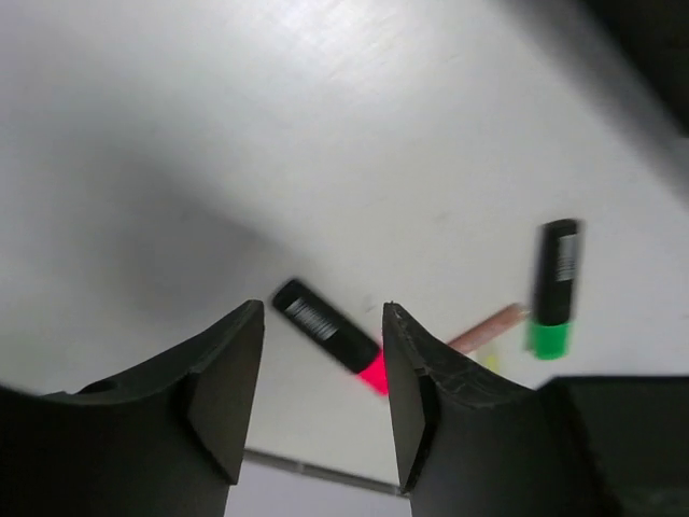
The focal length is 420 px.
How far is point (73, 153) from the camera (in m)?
0.188
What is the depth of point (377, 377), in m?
0.272
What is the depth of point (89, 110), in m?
0.183
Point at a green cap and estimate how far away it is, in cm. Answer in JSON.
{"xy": [546, 341], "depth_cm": 30.1}
